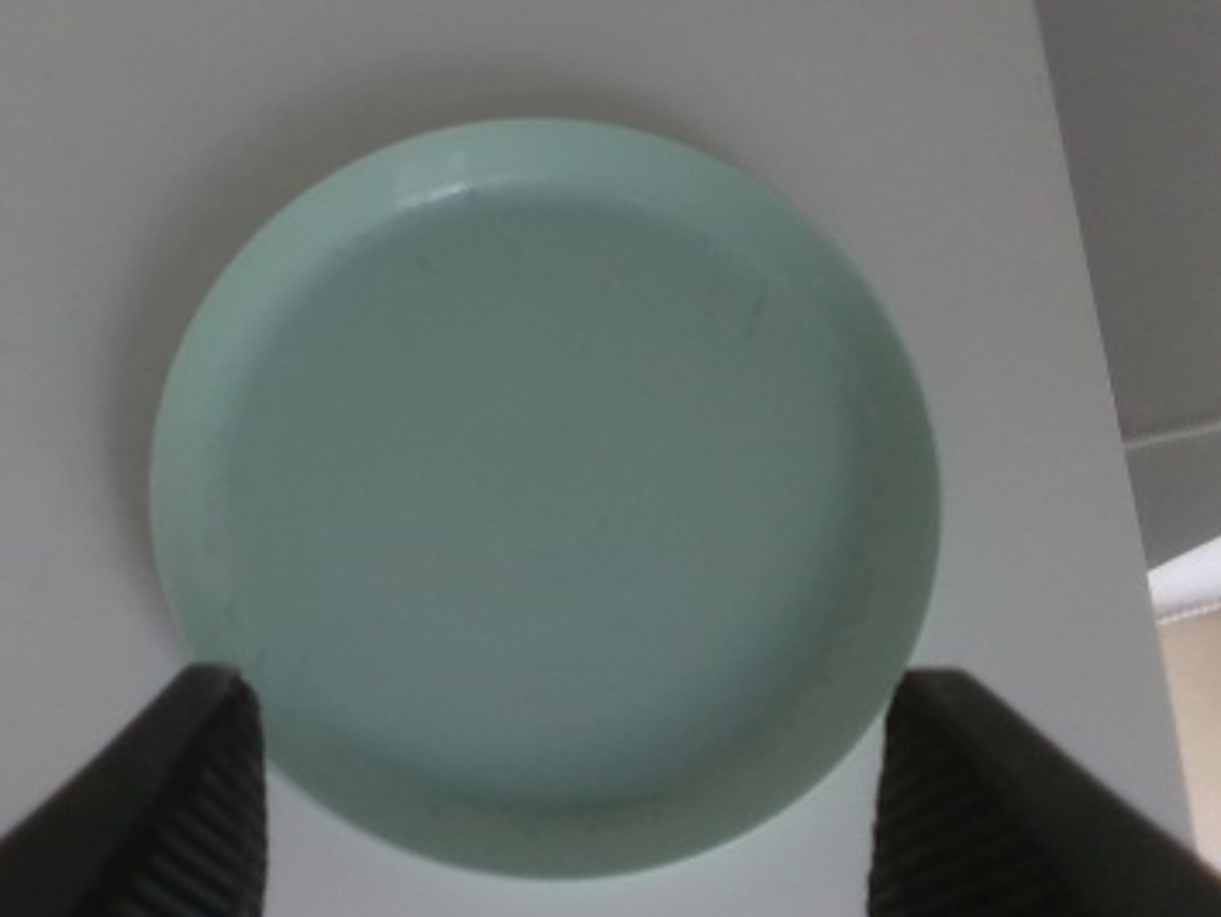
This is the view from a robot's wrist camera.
The width of the pale mint green bowl is 18.4 centimetres.
The pale mint green bowl has a depth from the camera of 37.5 centimetres.
